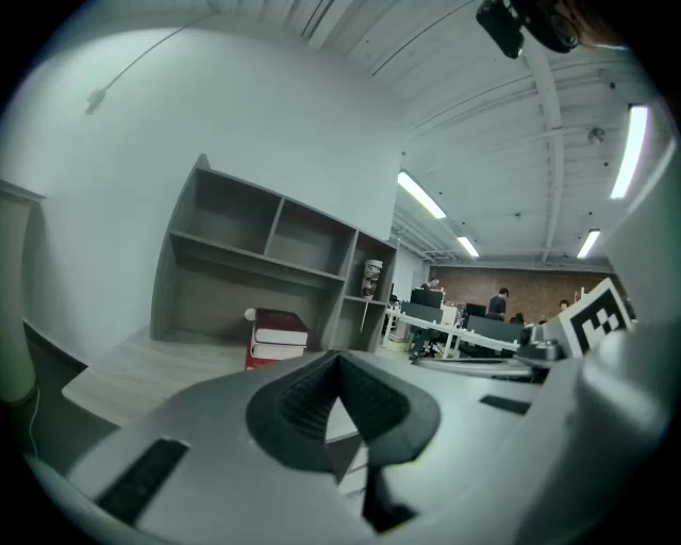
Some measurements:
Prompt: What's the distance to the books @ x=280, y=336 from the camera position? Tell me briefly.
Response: 16.9 in from the camera.

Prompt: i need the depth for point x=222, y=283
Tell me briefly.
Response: Roughly 20.4 in.

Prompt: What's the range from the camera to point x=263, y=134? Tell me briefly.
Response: It's roughly 21.4 in from the lens.

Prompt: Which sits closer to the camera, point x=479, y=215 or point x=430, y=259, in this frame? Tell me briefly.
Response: Point x=479, y=215 is nearer the lens.

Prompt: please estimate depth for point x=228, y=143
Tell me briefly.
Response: Its depth is about 18.7 in.

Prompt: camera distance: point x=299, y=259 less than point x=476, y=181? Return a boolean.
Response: True

